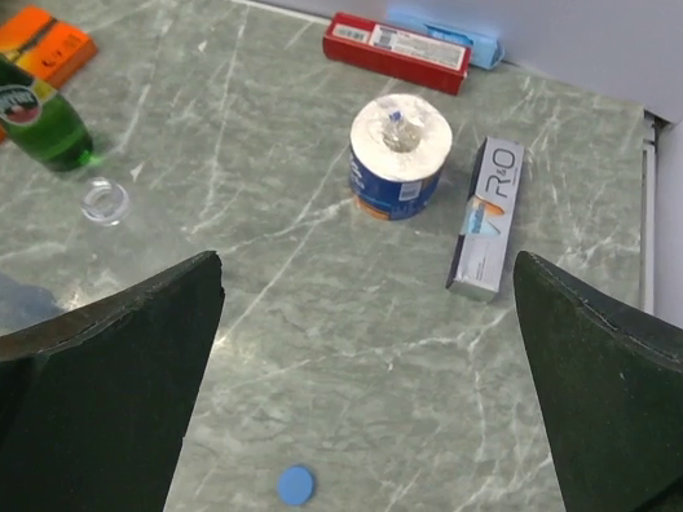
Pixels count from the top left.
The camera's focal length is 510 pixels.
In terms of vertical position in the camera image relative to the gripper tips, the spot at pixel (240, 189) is further up.
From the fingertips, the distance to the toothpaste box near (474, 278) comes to 40.0 centimeters.
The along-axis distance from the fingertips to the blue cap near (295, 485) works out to 1.6 centimeters.
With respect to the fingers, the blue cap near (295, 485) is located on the left.
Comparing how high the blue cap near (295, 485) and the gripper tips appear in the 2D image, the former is lower.
